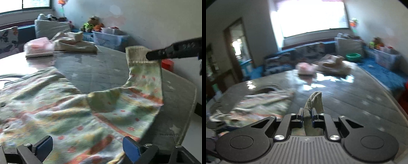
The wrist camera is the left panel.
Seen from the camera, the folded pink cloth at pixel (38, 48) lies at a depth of 51 cm.
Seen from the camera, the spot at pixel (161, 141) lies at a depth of 20 cm.
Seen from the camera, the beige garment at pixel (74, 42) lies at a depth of 64 cm.
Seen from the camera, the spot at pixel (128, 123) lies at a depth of 23 cm.
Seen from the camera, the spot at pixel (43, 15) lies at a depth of 194 cm.
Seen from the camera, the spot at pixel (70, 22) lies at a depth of 240 cm.
